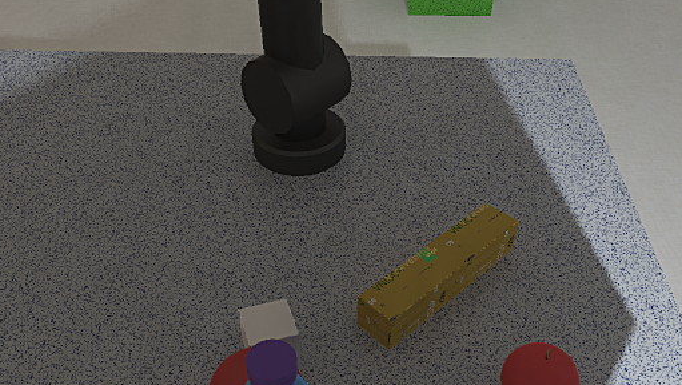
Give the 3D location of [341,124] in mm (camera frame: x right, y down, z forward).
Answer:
(0, -80, 829)

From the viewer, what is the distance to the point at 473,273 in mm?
663

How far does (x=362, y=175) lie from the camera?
80.9 cm

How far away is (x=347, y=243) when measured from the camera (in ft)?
2.351

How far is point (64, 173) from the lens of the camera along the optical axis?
2.664ft

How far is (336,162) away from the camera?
819mm

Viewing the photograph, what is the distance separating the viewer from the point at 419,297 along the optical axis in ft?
1.980

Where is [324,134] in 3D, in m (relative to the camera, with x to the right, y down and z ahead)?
(-0.019, -0.068, 0.813)

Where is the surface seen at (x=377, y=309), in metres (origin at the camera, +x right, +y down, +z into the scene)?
(0.032, 0.102, 0.592)

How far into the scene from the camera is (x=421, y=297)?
60.4 centimetres

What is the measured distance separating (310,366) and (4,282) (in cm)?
32.3

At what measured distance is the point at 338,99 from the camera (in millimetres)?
798

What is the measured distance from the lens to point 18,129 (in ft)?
2.904

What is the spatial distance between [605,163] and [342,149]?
315mm
